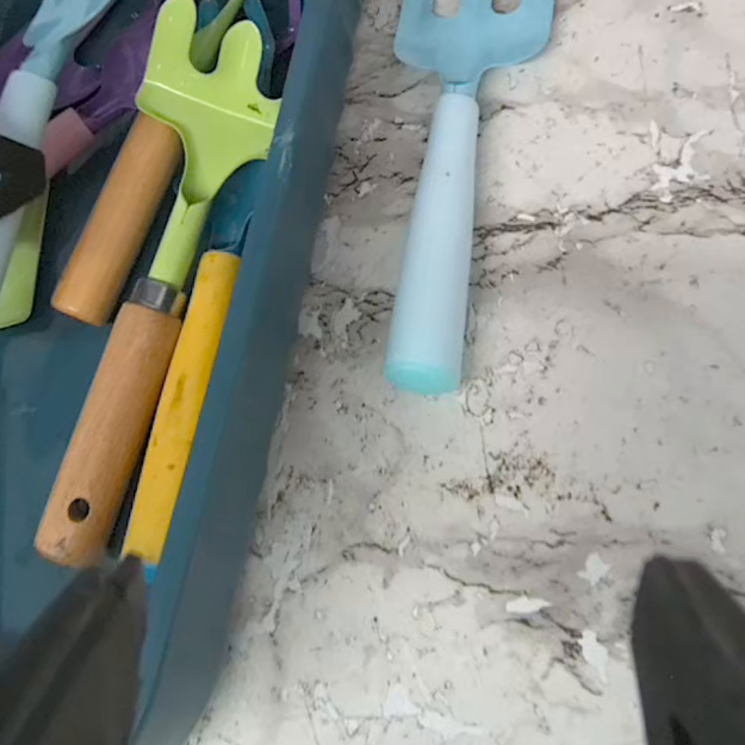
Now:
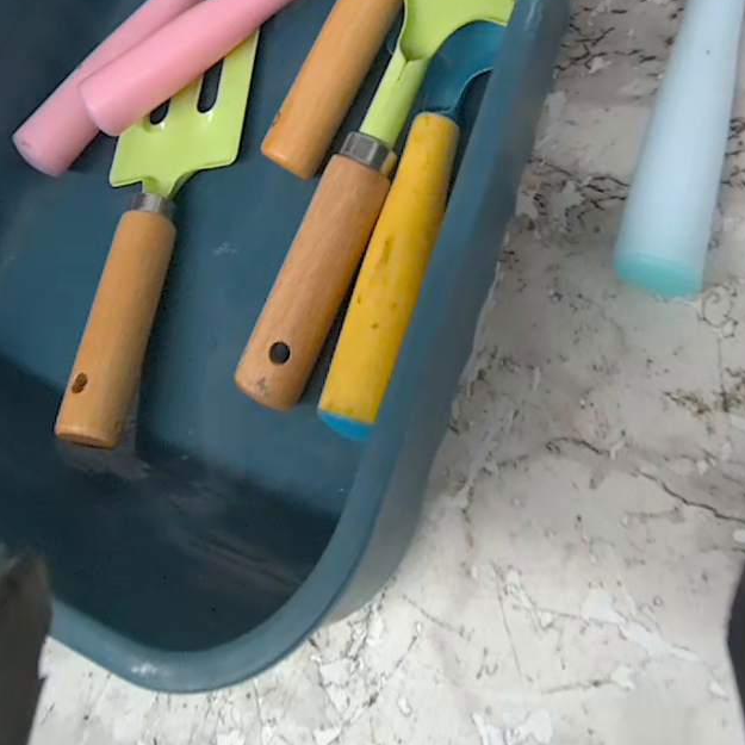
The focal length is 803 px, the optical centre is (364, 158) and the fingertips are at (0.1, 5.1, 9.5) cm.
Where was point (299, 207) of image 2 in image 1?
[94, 357]
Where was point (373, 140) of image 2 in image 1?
[161, 283]
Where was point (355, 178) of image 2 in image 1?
[146, 322]
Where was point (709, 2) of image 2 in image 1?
[447, 129]
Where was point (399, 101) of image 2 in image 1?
[185, 243]
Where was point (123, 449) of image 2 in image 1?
out of view
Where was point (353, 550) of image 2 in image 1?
[148, 693]
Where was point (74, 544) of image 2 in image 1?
out of view
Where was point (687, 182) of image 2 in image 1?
[439, 291]
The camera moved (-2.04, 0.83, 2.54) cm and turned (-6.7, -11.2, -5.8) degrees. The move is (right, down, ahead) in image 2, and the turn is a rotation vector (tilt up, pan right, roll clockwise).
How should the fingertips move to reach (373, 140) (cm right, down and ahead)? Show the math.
Same point in image 1: (161, 283)
Lens distortion: small
With the camera's turn undone = (161, 283) rotated by (6.7, 11.2, 5.8) degrees = (317, 173)
Parallax in x = 317 - 373 = -56 px
Pixels from centre = 317 - 364 = -47 px
Depth = (focal length * move right - pixels from centre * move ahead) / parallax = (803 * (-2.04) - (-47) * 2.54) / (-56) = (-1638.12 - (-119.38)) / (-56) = -1518.74 / (-56) = 27.1 cm
Right of the camera = (x - centre x) * depth / focal length = (373 - 364) * 27.1 / 803 = 0.3 cm
Down from the camera = (y - centre y) * depth / focal length = (140 - 158) * 27.1 / 803 = -0.6 cm
From the fingertips = (right, down, depth) - fingertips = (0.3, -0.6, 27.1) - (0.1, 5.1, 9.5) = (0.2, -5.7, 17.6) cm
Between the fingers? no
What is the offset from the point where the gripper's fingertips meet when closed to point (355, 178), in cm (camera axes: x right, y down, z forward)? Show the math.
Same point in image 1: (146, 322)
Lens distortion: small
With the camera's turn undone = (146, 322) rotated by (6.7, 11.2, 5.8) degrees = (300, 208)
Parallax in x = 300 - 355 = -55 px
Pixels from centre = 300 - 364 = -64 px
Depth = (focal length * move right - pixels from centre * move ahead) / parallax = (803 * (-2.04) - (-64) * 2.54) / (-55) = (-1638.12 - (-162.56)) / (-55) = -1475.56 / (-55) = 26.8 cm
Right of the camera = (x - centre x) * depth / focal length = (355 - 364) * 26.8 / 803 = -0.3 cm
Down from the camera = (y - centre y) * depth / focal length = (178 - 158) * 26.8 / 803 = 0.7 cm
From the fingertips = (right, down, depth) - fingertips = (-0.3, 0.7, 26.8) - (0.1, 5.1, 9.5) = (-0.4, -4.4, 17.3) cm
Between the fingers? no
